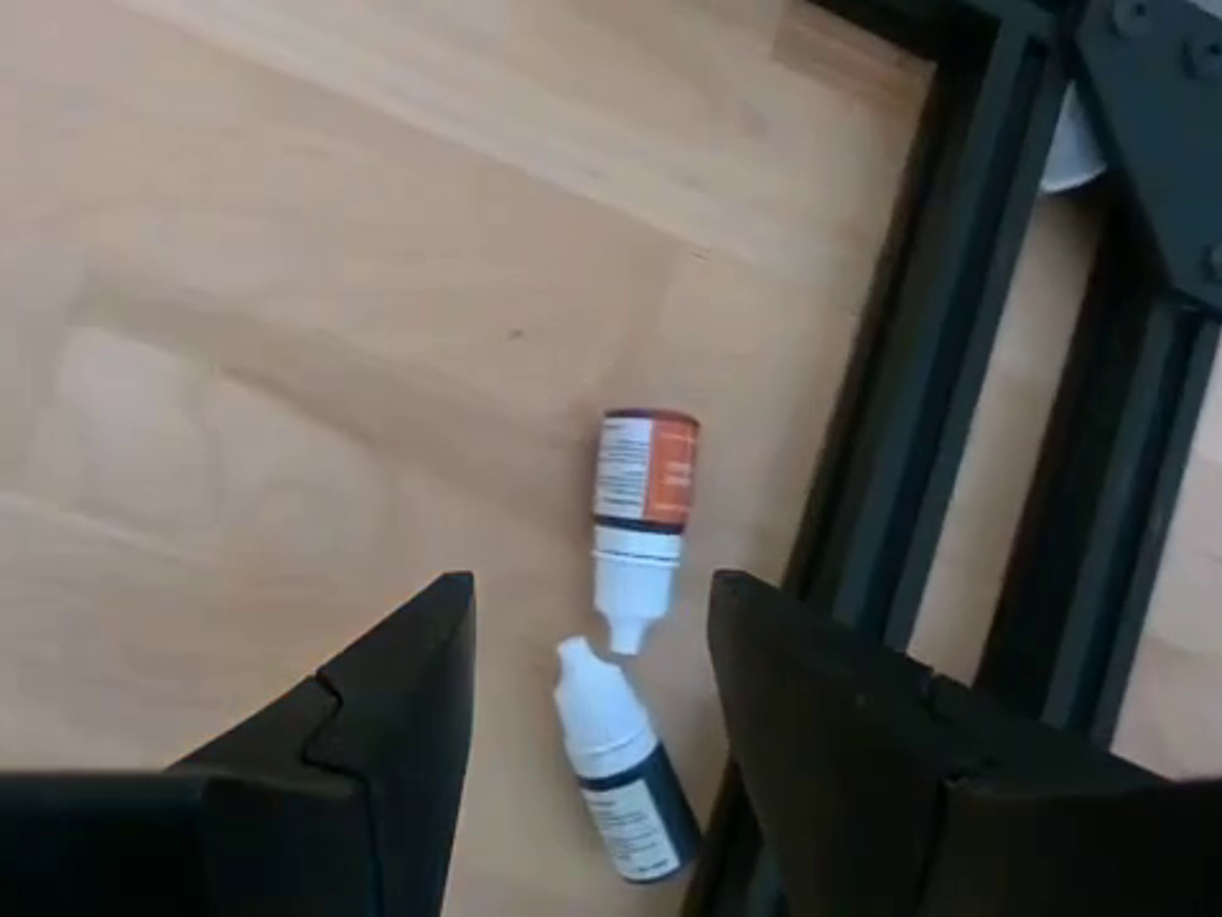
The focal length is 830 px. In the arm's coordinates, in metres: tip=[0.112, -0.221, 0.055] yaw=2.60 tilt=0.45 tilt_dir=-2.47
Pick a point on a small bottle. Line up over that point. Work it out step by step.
Small bottle: at (612, 742)
Where the gripper would land: (510, 571)
Gap right in the picture ≈ 0.020 m
Gap up in the picture ≈ -0.033 m
Picture right, in the arm's axes = (cos(yaw), sin(yaw)) = (cos(2.60), sin(2.60)) = (-0.857, 0.516)
Picture up, in the arm's axes = (-sin(yaw), cos(yaw)) = (-0.516, -0.857)
Move = gap right * picture right + gap up * picture up = 0.020 * (-0.857, 0.516) + (-0.033) * (-0.516, -0.857) = (0.000, 0.039) m
Target = tip + move = (0.112, -0.221) + (0.000, 0.039) = (0.112, -0.182) m
Length of the move = sqrt(0.000^2 + 0.039^2) = 0.039 m
Lined up before moving (within 0.02 m)? 0.039 >= 0.02, so no
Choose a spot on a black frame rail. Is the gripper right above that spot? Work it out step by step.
Black frame rail: at (1195, 92)
Where the gripper would land: (510, 571)
Gap right in the picture ≈ 0.150 m
Gap up in the picture ≈ 0.106 m
Picture right, in the arm's axes = (cos(yaw), sin(yaw)) = (cos(2.60), sin(2.60)) = (-0.857, 0.516)
Picture up, in the arm's axes = (-sin(yaw), cos(yaw)) = (-0.516, -0.857)
Move = gap right * picture right + gap up * picture up = 0.150 * (-0.857, 0.516) + 0.106 * (-0.516, -0.857) = (-0.183, -0.013) m
Target = tip + move = (0.112, -0.221) + (-0.183, -0.013) = (-0.071, -0.234) m
Length of the move = sqrt((-0.183)^2 + (-0.013)^2) = 0.183 m
Lined up (within 0.02 m)? 0.183 >= 0.02, so no
